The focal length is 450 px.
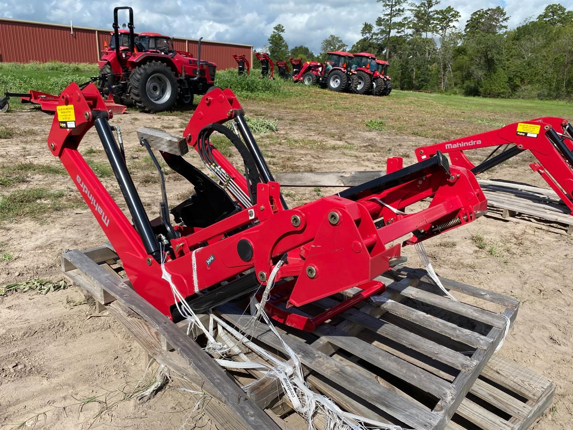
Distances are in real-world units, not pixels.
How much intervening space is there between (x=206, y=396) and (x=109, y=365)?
786mm

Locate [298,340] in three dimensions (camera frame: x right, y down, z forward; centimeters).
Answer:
(7, 77, 273)

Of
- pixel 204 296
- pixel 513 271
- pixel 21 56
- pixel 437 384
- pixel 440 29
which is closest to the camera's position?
pixel 437 384

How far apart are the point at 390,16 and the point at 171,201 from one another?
6154cm

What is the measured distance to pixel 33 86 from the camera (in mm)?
14320

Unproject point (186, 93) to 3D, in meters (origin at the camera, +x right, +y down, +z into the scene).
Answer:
(-2.87, -3.46, 12.78)

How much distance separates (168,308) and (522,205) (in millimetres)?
5169

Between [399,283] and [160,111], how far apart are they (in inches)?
398

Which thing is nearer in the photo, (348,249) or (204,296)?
(348,249)

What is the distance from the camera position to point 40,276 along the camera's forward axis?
385 cm

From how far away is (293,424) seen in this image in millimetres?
2436

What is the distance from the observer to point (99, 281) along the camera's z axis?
124 inches

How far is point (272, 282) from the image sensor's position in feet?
7.36

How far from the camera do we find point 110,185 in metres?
6.24

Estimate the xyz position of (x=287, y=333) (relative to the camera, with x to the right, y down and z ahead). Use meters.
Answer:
(0.00, 0.79, 2.97)

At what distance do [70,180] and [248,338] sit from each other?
183 inches

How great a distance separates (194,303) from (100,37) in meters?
31.8

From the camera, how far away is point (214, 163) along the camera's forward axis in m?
3.28

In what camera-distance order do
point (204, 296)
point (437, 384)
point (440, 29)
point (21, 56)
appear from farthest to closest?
point (440, 29)
point (21, 56)
point (204, 296)
point (437, 384)

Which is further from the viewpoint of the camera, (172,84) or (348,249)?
(172,84)

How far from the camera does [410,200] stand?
2863mm

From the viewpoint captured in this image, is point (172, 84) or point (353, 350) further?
point (172, 84)

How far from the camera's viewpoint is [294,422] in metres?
2.46
